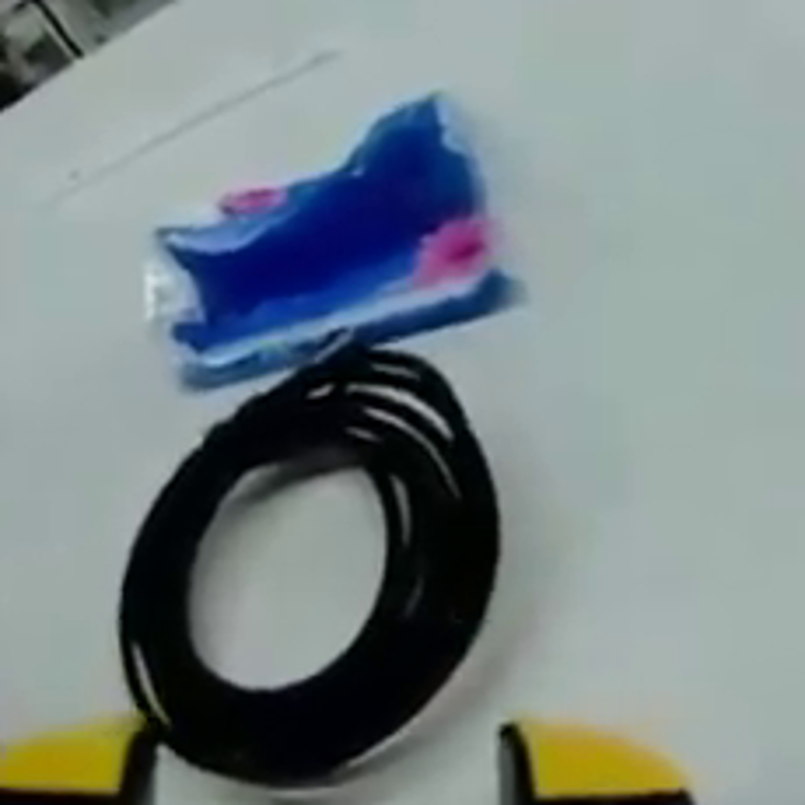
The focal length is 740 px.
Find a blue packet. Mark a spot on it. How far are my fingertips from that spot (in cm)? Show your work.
Where the fingertips would meet: at (379, 706), depth ≈ 12.8 cm
Blue packet: at (337, 243), depth ≈ 25.9 cm
Ahead = object depth − fingertip depth = 25.9 − 12.8 = 13.1 cm
Right of the fingertips ≈ -0.5 cm
Down from the fingertips ≈ -11.4 cm
Straight-line distance = √(ahead² + right² + down²) = √(13.1² + (-0.5)² + (-11.4)²) = 17.4 cm
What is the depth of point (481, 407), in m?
0.20
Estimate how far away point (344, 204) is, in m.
0.25
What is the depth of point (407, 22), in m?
0.42
